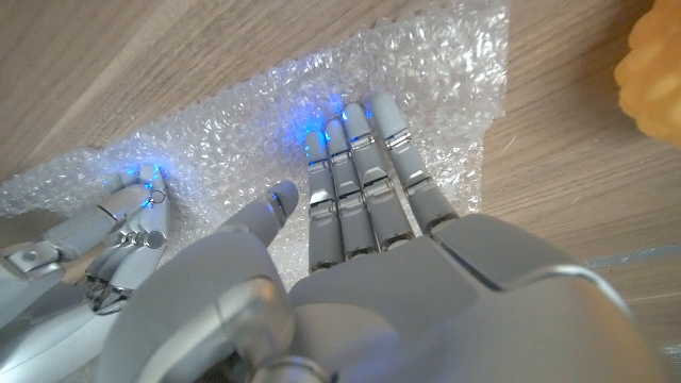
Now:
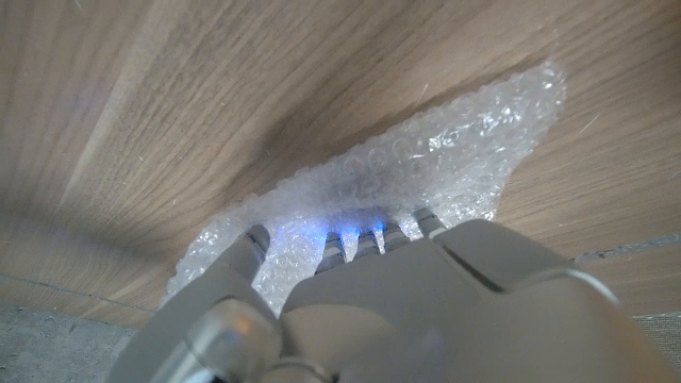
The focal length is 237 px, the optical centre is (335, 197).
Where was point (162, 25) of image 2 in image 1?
out of view
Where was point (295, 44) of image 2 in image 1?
out of view
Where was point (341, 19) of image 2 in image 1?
out of view
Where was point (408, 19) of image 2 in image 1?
out of view
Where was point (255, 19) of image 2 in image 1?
out of view
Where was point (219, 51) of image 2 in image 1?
out of view
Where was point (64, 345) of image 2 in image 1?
out of view
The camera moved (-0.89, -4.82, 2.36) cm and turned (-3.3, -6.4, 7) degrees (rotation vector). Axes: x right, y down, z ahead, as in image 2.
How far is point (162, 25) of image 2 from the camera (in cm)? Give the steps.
In image 1: out of view, so can't triangulate
Depth ≈ 9.6 cm
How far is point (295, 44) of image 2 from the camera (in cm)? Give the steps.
In image 1: out of view, so can't triangulate
Depth ≈ 9.7 cm
